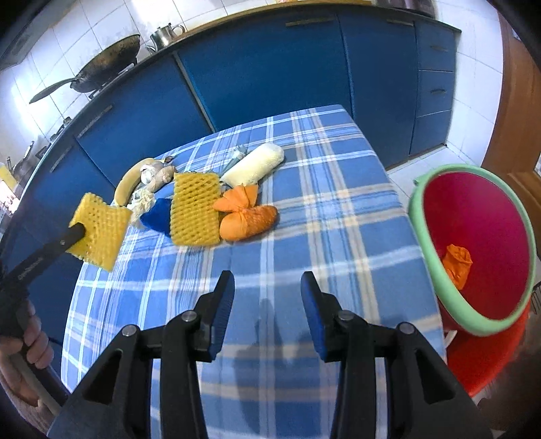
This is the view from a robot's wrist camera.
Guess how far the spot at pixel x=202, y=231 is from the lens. The camera is 8.5 in from the spot at pixel x=202, y=231.
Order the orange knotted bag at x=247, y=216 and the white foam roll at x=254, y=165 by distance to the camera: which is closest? The orange knotted bag is in front.
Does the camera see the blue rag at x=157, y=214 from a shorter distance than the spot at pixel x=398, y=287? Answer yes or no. no
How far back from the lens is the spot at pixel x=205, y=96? Close to 18.0 in.
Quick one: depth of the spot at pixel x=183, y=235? I'd say 8.1 in.
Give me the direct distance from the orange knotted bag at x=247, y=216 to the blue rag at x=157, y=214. About 4.4 in.
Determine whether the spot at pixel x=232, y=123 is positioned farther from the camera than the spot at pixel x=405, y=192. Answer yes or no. no
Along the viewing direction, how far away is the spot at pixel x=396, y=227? The camera is 6.9 in from the spot at pixel x=396, y=227.
